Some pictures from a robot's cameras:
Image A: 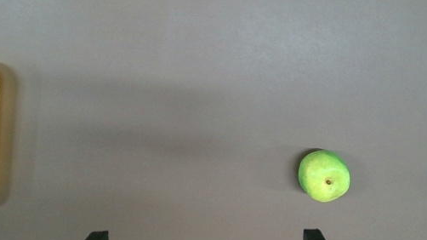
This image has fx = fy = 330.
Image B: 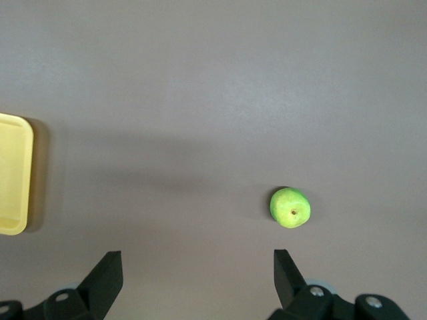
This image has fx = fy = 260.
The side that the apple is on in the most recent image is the right.
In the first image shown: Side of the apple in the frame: right.
